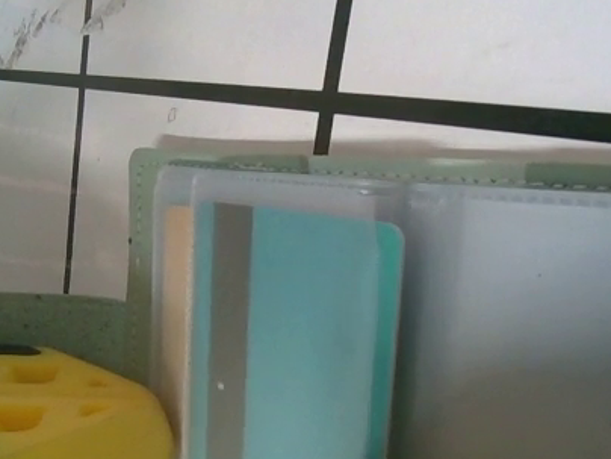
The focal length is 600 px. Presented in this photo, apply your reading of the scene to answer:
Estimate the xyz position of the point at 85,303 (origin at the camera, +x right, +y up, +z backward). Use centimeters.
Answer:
(-5.8, -2.0, -16.1)

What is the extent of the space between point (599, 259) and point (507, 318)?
1.5 cm

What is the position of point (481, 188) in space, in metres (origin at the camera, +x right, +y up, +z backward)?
(0.025, 0.006, -0.084)

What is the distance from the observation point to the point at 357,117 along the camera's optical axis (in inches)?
4.36

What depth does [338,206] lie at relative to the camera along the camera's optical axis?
0.321 ft

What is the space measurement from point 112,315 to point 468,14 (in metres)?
0.117

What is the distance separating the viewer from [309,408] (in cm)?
10.1

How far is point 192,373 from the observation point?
0.125 m

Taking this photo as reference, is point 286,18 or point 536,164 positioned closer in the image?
point 536,164

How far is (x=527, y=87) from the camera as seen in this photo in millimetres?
88

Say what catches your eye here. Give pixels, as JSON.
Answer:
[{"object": "clear sleeve", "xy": [599, 374]}]

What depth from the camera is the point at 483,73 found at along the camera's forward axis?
93mm

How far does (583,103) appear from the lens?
0.082 metres

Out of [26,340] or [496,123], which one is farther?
[26,340]

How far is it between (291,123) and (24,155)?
0.424ft

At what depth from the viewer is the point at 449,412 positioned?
0.277ft

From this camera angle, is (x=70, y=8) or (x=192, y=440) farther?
(x=70, y=8)

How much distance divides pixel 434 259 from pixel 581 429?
0.101 feet
